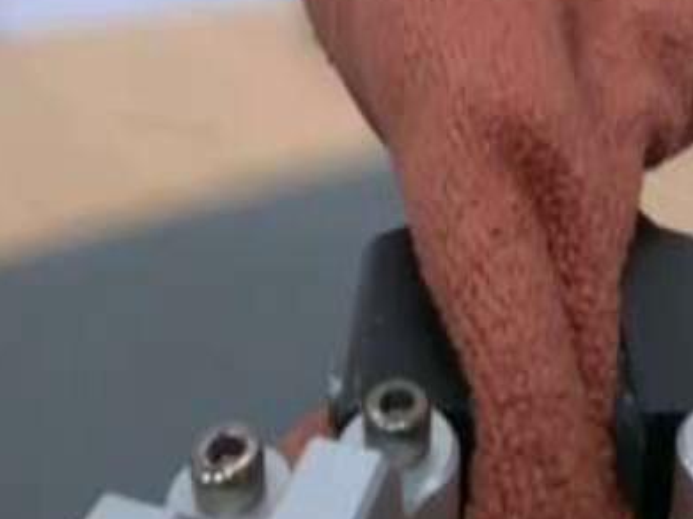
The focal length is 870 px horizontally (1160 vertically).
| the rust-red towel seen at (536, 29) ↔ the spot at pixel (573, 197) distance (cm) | 1.8 |
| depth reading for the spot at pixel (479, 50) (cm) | 10.7 |
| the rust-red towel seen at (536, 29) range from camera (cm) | 11.0 |
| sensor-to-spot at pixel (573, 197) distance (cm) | 10.4 |
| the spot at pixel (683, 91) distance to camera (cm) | 12.7 |
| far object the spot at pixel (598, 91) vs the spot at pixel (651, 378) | spot at pixel (598, 91) |
